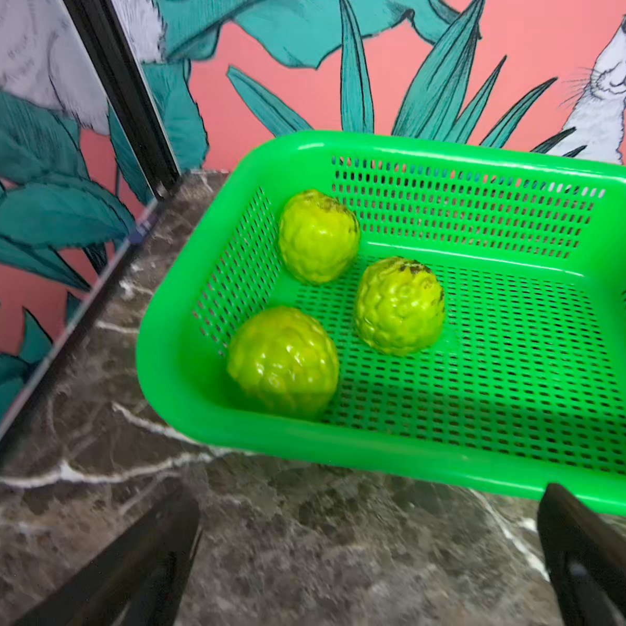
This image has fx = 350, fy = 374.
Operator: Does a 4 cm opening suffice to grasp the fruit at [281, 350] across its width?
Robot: No.
